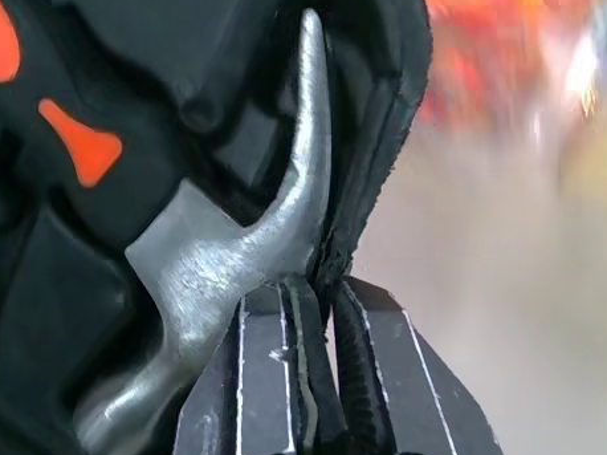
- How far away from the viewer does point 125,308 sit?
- 4.4 inches from the camera.
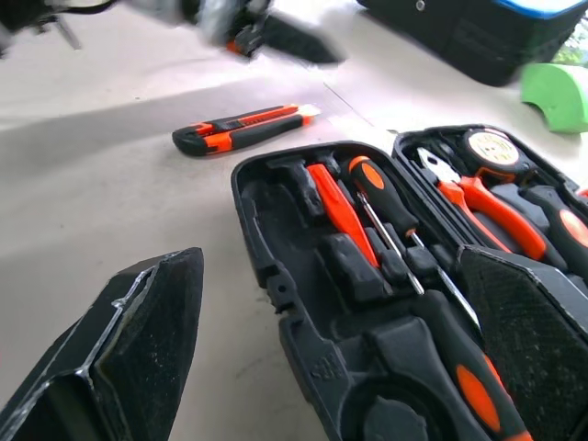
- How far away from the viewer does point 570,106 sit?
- 15.3 inches from the camera.
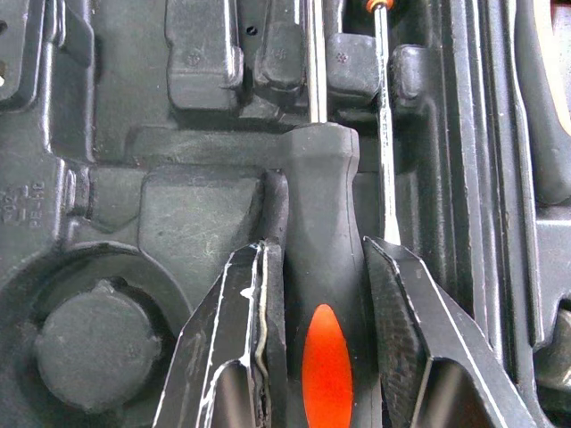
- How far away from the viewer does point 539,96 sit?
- 4.2 inches from the camera.
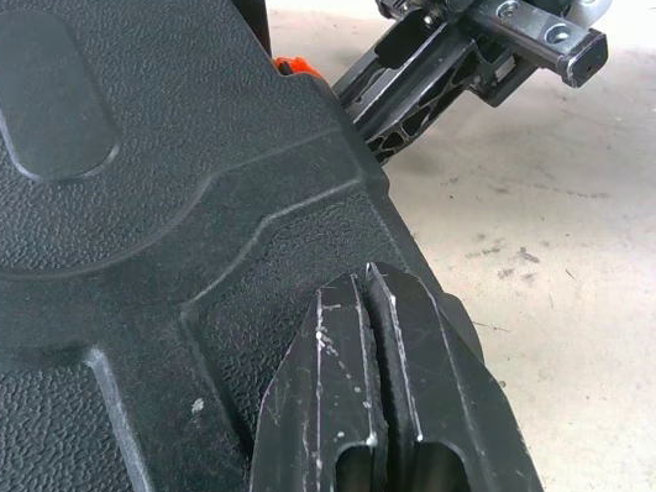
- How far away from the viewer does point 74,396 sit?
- 3.2 inches from the camera.
